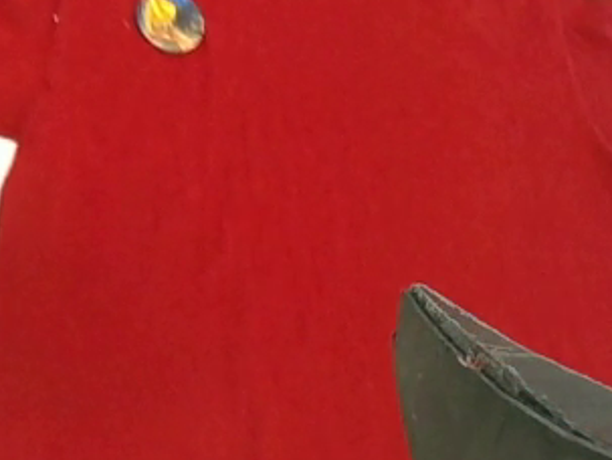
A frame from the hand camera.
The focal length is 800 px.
point (13, 208) z-depth:
0.396 m
point (152, 37) z-depth:
0.474 m
point (17, 226) z-depth:
0.394 m
point (229, 59) z-depth:
0.499 m
point (49, 299) z-depth:
0.391 m
point (170, 271) z-depth:
0.431 m
point (162, 146) depth (from camera):
0.454 m
